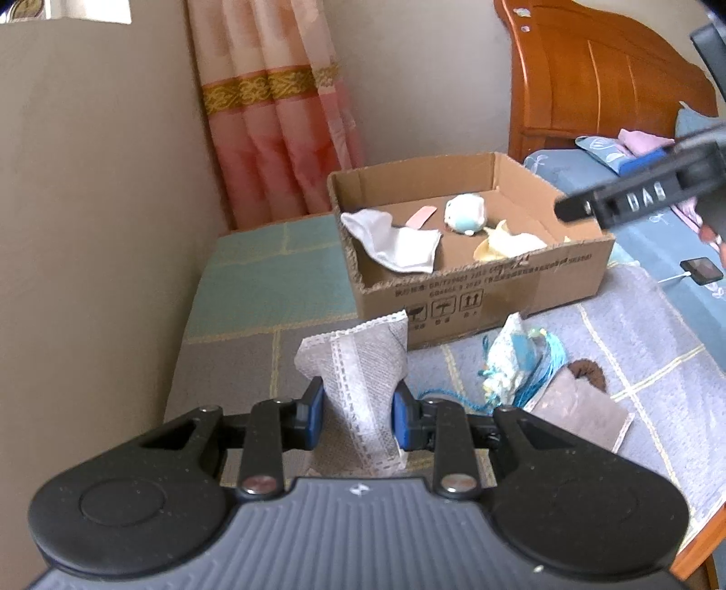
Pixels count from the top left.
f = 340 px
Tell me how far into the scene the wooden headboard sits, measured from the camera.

Around 0.798 meters.

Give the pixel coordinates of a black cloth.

I can't tell, because I don't see any black cloth.

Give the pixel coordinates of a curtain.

(277, 114)

